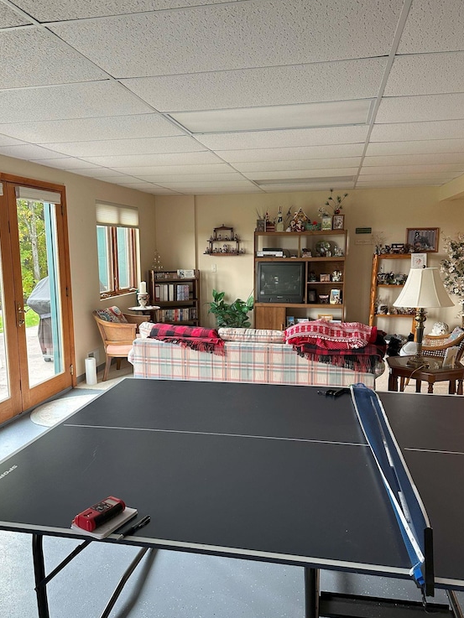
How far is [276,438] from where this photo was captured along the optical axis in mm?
1922

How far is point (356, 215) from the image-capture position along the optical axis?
718 cm

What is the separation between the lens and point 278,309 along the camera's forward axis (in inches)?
280

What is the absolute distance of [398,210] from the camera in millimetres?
7057

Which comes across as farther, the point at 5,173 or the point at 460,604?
the point at 5,173

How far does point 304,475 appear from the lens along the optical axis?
1617 mm

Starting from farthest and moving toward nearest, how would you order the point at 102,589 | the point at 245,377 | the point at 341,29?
the point at 245,377, the point at 102,589, the point at 341,29

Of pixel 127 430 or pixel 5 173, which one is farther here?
pixel 5 173

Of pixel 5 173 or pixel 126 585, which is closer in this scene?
pixel 126 585

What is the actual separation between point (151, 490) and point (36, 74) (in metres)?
1.91

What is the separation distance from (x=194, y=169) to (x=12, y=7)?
140 inches

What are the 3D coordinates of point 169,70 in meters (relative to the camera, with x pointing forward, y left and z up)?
(2.16, 0.29, 1.08)

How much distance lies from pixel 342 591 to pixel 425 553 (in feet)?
4.15

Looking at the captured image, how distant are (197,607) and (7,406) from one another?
2.90 m

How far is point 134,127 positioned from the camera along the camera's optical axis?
317 cm

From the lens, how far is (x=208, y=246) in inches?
304

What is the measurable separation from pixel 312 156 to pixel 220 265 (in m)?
3.53

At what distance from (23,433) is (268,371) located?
7.08 feet

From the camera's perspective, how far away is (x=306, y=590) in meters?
1.40

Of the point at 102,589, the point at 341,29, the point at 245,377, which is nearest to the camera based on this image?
the point at 341,29

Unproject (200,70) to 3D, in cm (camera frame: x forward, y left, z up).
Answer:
(216, 14, 108)

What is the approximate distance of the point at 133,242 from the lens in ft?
23.4

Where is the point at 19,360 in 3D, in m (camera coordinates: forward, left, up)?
(4.33, 1.98, -0.48)
